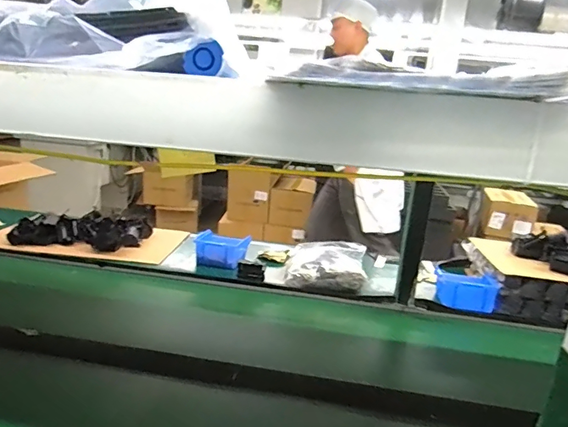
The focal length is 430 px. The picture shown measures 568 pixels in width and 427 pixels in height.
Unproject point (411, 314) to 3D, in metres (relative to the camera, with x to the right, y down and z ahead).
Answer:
(0.298, 0.236, 1.019)

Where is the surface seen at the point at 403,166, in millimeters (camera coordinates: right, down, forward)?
(79, -31, 287)

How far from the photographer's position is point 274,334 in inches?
40.02

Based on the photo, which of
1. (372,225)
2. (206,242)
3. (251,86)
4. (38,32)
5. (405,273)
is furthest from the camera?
(372,225)

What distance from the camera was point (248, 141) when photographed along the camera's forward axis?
0.294m

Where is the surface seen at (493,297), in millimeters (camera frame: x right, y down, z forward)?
(489, 196, 1017)

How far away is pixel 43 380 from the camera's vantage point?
32.94 inches

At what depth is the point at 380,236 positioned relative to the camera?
2251mm

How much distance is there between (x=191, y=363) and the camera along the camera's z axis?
0.767 metres

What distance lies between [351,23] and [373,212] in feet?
3.099

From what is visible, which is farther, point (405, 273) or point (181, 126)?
point (405, 273)

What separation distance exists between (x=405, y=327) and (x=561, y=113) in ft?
2.680

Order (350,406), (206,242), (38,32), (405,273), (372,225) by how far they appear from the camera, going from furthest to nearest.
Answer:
(372,225)
(206,242)
(405,273)
(350,406)
(38,32)

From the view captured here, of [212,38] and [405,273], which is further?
[405,273]

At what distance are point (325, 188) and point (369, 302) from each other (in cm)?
158.9

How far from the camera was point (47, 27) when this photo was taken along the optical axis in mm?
346

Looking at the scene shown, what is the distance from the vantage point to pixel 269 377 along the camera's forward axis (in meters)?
0.748

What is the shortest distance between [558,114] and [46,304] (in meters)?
1.041

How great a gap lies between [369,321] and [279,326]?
211 mm

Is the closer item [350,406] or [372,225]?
[350,406]

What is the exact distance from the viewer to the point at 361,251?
1.306m

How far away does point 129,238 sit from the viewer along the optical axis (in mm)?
1232

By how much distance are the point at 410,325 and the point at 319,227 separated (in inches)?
62.44
